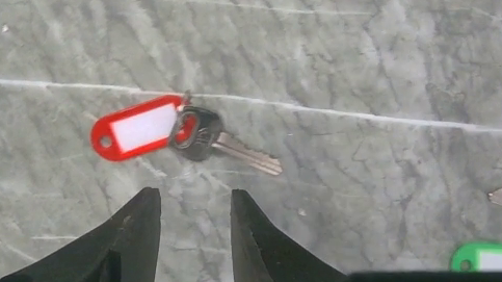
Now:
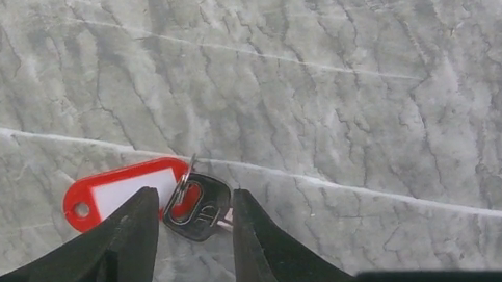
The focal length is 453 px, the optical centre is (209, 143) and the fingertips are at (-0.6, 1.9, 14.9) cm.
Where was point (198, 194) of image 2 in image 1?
[194, 123]
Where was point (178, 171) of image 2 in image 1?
[177, 105]
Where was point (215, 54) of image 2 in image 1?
[199, 8]
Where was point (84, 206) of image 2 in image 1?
[107, 139]
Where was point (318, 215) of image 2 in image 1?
[294, 134]
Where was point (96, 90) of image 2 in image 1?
[107, 45]
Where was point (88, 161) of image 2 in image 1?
[107, 103]
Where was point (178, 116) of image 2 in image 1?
[174, 60]
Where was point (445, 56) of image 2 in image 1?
out of view
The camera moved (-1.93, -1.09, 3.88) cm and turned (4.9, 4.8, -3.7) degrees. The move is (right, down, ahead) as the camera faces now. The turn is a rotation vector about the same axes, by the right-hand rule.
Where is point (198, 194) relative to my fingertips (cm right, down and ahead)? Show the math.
Same point in image 1: (194, 123)
Lens distortion: small
Corrected for the turn = (194, 123) rotated by (-4.9, -4.8, 3.7) degrees = (156, 160)
Parallax in x = 156 - 198 = -42 px
Pixels from centre = 156 - 209 = -53 px
Depth = (focal length * move right - pixels from centre * move ahead) / parallax = (453 * (-1.93) - (-53) * 3.88) / (-42) = (-874.29 - (-205.64)) / (-42) = -668.65 / (-42) = 15.9 cm
Right of the camera = (x - centre x) * depth / focal length = (198 - 209) * 15.9 / 453 = -0.4 cm
Down from the camera = (y - centre y) * depth / focal length = (194 - 143) * 15.9 / 453 = 1.8 cm
Offset = (right, down, depth) - fingertips = (-0.4, 1.8, 15.9) - (-0.6, 1.9, 14.9) = (0.2, -0.1, 1.0) cm
Would closing now pinch that exact spot? maybe
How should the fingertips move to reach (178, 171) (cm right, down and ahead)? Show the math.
Same point in image 1: (177, 105)
Lens distortion: small
Corrected for the turn = (177, 105) rotated by (-4.9, -4.8, 3.7) degrees = (140, 140)
Parallax in x = 140 - 178 = -38 px
Pixels from centre = 140 - 209 = -69 px
Depth = (focal length * move right - pixels from centre * move ahead) / parallax = (453 * (-1.93) - (-69) * 3.88) / (-38) = (-874.29 - (-267.72)) / (-38) = -606.57 / (-38) = 16.0 cm
Right of the camera = (x - centre x) * depth / focal length = (178 - 209) * 16.0 / 453 = -1.1 cm
Down from the camera = (y - centre y) * depth / focal length = (171 - 143) * 16.0 / 453 = 1.0 cm
Offset = (right, down, depth) - fingertips = (-1.1, 1.0, 16.0) - (-0.6, 1.9, 14.9) = (-0.5, -0.9, 1.1) cm
Would closing now pinch that exact spot? maybe
